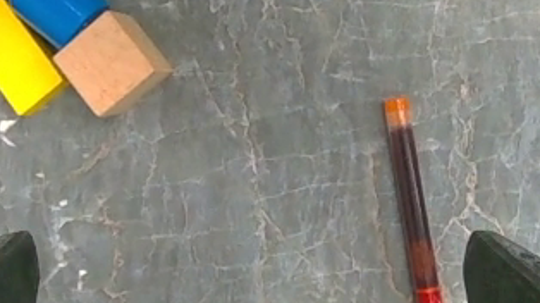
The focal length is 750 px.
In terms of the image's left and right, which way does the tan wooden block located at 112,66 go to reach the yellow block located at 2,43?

left

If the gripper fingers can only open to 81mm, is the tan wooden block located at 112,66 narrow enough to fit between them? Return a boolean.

True

